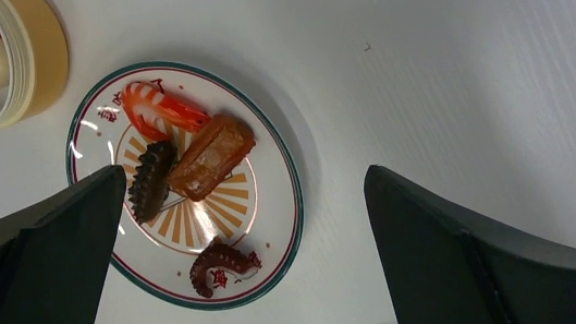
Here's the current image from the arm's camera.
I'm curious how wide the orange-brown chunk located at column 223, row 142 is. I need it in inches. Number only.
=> 1.3
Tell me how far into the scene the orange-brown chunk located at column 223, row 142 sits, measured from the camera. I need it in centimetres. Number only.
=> 29.3
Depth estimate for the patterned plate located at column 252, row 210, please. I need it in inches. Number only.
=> 12.5
